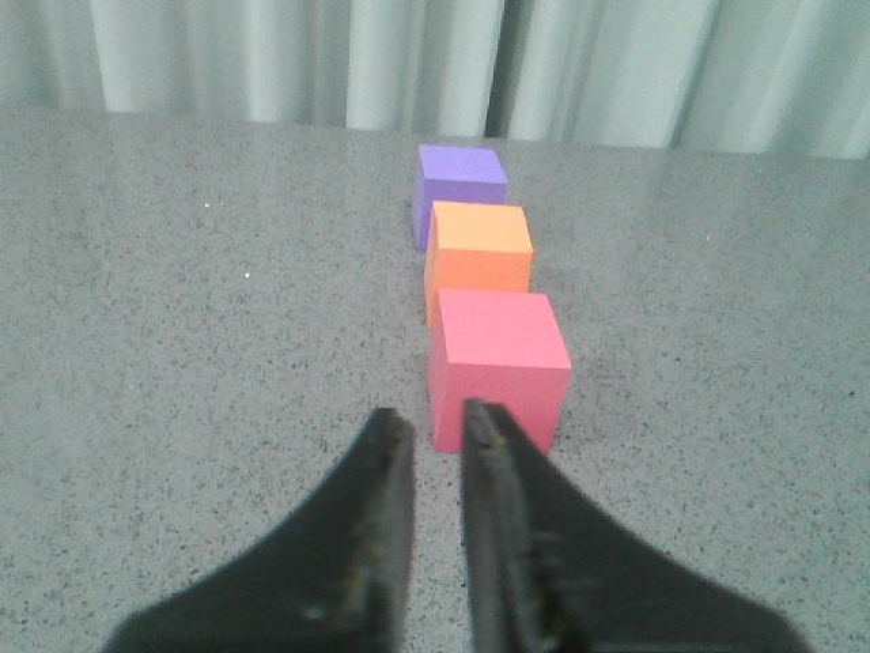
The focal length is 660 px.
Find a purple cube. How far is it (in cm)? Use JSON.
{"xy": [451, 173], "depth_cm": 48.2}
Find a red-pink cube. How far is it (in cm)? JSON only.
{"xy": [499, 353], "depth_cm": 31.7}
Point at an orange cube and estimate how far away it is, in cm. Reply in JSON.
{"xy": [481, 250], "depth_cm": 39.3}
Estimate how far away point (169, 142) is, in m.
0.61
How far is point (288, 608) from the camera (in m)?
0.06
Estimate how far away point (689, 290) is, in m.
0.50
